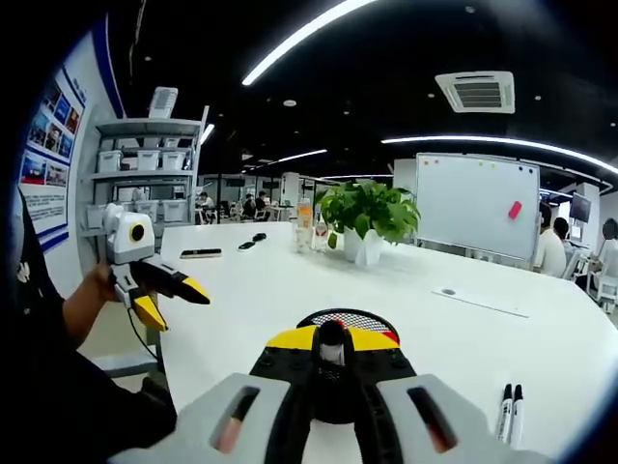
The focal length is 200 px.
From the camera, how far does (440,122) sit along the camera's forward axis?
8.749 feet

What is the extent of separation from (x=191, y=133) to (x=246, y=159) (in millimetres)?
3399

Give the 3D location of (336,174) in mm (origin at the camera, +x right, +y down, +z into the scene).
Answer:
(328, -1627, 5192)

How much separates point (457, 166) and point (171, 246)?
1.655 metres

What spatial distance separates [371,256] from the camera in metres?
0.715

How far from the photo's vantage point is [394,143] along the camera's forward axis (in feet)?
13.616

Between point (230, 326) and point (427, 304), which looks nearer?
point (230, 326)

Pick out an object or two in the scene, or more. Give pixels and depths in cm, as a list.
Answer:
- whiteboard (477, 206): 99.9 cm

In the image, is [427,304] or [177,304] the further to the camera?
[427,304]

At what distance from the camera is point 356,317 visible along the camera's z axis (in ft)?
0.629

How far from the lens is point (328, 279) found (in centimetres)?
55.2

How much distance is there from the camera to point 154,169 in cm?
157.8

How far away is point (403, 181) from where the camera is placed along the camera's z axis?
194.37 inches

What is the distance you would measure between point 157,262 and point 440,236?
4.635ft

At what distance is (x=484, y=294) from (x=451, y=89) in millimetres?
2422

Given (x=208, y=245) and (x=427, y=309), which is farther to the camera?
(x=208, y=245)

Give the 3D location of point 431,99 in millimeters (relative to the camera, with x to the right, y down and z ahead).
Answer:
(1522, -1952, 2109)

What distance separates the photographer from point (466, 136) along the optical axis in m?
2.820
